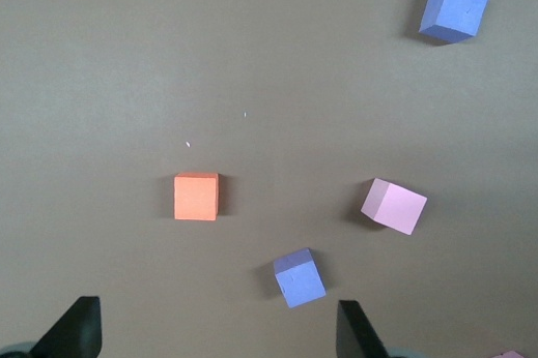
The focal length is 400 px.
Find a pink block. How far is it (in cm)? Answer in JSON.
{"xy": [394, 206], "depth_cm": 57.9}
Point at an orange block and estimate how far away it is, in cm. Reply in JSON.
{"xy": [196, 189], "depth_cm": 57.9}
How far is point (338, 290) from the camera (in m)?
0.660
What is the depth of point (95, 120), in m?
0.626
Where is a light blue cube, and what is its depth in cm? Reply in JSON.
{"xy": [456, 4], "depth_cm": 55.0}
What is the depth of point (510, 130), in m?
0.627
